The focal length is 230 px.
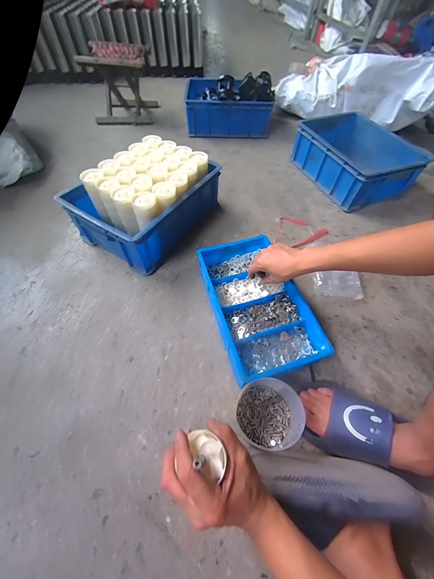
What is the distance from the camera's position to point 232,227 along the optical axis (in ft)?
2.585

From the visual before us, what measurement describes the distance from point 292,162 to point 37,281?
3.467 feet

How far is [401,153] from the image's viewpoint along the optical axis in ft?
2.860

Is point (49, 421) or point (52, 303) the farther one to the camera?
point (52, 303)

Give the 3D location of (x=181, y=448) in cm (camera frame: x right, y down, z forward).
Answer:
(-4.0, 18.0, 26.5)

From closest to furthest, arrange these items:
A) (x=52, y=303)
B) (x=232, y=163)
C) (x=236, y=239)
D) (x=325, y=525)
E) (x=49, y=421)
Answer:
(x=325, y=525), (x=49, y=421), (x=52, y=303), (x=236, y=239), (x=232, y=163)

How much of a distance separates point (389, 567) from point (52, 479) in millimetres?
534

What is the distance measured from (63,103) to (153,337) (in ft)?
5.141

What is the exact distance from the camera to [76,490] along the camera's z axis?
41.0 centimetres

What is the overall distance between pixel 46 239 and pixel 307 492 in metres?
0.914

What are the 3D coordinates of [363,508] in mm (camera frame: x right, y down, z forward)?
(199, 298, 317)

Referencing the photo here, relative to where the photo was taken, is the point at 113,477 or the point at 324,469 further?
the point at 113,477

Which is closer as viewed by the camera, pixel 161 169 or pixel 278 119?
pixel 161 169

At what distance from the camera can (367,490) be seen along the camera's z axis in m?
0.340

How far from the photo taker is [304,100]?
3.782ft

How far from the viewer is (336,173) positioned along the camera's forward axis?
830 mm

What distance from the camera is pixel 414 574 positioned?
362 millimetres

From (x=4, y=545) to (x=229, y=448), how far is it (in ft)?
1.382

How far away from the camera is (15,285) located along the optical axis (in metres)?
0.649

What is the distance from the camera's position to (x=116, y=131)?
1.170 m

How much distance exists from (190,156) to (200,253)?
12.98 inches

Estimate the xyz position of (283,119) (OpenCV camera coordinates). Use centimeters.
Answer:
(36.8, -94.1, 128.8)

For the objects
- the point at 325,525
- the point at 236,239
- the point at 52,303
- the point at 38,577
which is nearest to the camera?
the point at 325,525
